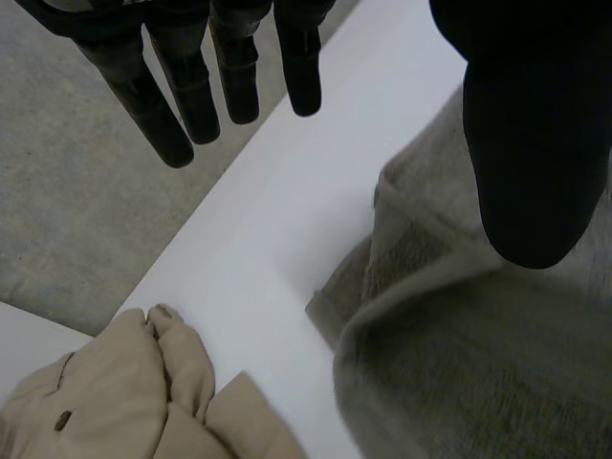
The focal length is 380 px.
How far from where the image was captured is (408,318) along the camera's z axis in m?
0.166

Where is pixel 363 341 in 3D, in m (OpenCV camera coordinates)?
(0.024, 0.046, 0.160)

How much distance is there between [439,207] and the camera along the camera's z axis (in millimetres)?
196

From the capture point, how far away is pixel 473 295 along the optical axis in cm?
16.0

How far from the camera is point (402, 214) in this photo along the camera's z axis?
20.5 cm

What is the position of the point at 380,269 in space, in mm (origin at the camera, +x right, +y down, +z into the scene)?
(38, 19, 198)

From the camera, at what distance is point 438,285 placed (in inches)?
6.60

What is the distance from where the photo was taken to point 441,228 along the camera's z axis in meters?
0.188

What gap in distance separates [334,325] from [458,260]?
8.1 cm

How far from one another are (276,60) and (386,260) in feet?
1.602

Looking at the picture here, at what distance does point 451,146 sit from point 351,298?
0.106 m

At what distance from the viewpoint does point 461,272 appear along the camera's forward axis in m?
0.165

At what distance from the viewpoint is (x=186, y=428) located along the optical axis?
265mm

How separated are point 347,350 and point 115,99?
0.472 meters

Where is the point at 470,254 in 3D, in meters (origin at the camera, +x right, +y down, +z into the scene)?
(0.073, 0.010, 0.167)

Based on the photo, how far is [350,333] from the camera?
156 mm
